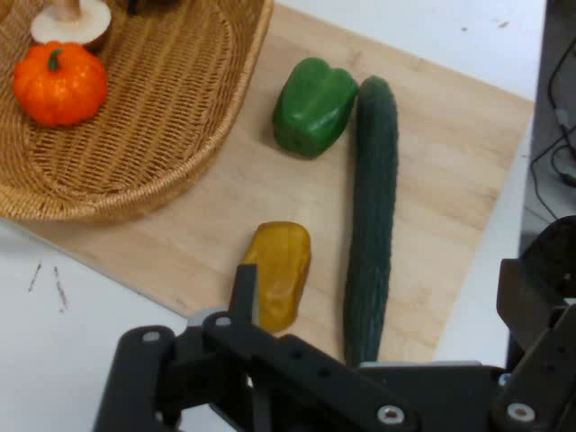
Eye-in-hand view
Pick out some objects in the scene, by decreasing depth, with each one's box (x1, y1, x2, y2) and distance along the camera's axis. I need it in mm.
1. wicker basket: [0, 0, 273, 220], 566 mm
2. white mushroom: [31, 0, 112, 50], 549 mm
3. wooden cutting board: [24, 5, 533, 361], 543 mm
4. green cucumber: [344, 76, 399, 367], 497 mm
5. orange pumpkin: [14, 42, 107, 126], 493 mm
6. green bell pepper: [273, 58, 358, 158], 487 mm
7. yellow bell pepper: [243, 221, 311, 333], 440 mm

